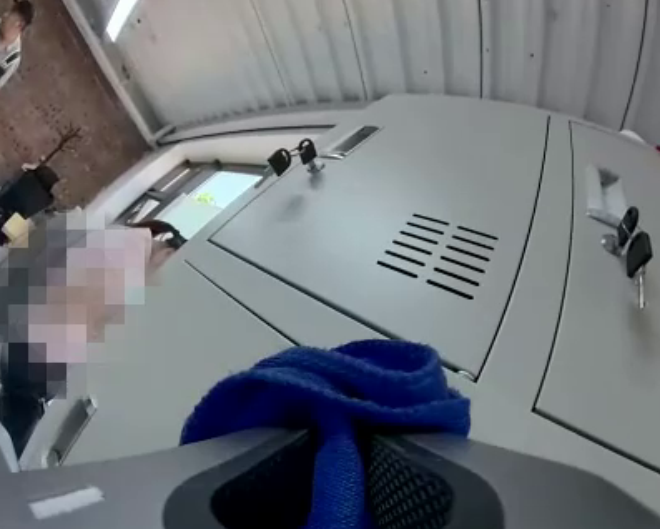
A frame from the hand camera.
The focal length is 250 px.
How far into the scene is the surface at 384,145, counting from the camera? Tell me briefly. I'd estimate 0.29 m.
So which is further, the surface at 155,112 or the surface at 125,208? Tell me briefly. The surface at 155,112, I'd say.
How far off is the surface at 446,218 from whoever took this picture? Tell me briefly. Looks like 0.18 m.
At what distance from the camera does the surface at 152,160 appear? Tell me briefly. Roughly 2.95 m.
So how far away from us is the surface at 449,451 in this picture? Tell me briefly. Looks like 0.06 m.
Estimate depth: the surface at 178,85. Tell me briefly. Somewhere near 2.50 m.
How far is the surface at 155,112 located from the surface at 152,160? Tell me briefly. I'd say 1.02 m.
